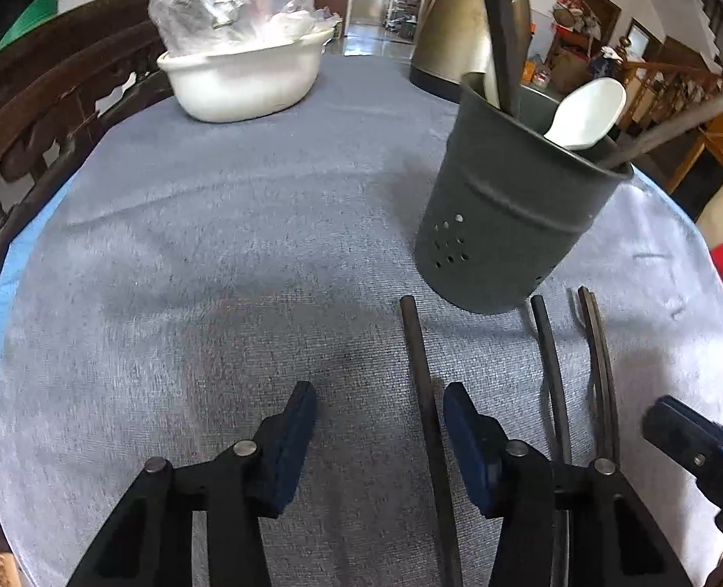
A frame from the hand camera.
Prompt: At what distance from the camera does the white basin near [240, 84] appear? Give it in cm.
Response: about 21.1 cm

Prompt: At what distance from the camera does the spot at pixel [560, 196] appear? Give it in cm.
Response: about 8.7 cm

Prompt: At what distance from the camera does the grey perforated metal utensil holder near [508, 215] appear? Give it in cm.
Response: about 10.3 cm

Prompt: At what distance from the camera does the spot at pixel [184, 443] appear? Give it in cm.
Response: about 10.6 cm

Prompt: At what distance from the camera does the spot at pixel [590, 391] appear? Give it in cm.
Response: about 13.3 cm

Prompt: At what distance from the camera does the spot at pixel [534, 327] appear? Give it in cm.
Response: about 15.3 cm

